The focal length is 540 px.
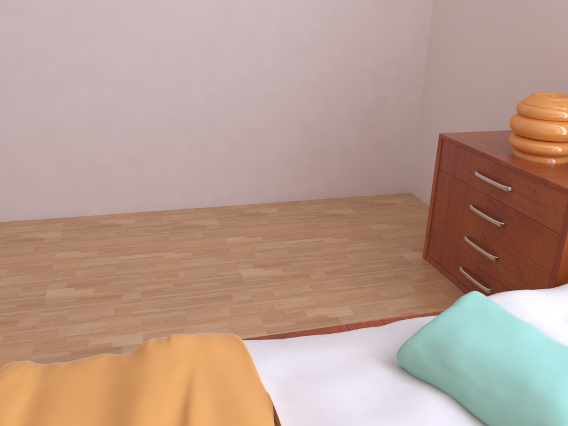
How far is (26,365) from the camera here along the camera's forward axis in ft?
4.22

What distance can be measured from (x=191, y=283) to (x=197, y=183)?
3.01 ft

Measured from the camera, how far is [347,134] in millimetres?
3258

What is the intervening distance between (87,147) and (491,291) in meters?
2.12

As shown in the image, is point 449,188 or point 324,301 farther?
point 449,188

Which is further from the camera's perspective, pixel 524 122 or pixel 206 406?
pixel 524 122

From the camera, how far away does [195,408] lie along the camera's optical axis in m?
1.15

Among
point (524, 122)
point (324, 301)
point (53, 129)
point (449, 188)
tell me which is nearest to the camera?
point (524, 122)

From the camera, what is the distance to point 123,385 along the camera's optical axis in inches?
47.9

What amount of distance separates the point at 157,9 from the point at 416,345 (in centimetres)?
218

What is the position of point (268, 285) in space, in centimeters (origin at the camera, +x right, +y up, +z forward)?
(-7, -31, 234)

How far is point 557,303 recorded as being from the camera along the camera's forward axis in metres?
1.49

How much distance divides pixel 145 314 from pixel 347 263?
97 cm

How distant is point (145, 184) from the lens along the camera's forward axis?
3.03 metres

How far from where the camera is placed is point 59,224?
113 inches

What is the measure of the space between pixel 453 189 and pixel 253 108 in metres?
1.25

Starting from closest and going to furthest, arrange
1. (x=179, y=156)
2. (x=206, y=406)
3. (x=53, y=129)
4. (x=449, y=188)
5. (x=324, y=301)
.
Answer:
(x=206, y=406) → (x=324, y=301) → (x=449, y=188) → (x=53, y=129) → (x=179, y=156)

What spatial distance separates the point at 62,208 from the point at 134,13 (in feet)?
3.65

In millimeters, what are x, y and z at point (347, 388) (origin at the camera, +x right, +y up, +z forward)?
(147, -408, 1258)

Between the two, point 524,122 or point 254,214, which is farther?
point 254,214

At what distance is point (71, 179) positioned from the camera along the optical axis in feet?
9.54

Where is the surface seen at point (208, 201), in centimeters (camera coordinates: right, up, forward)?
(-44, 7, 317)

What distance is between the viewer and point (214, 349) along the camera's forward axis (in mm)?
1349
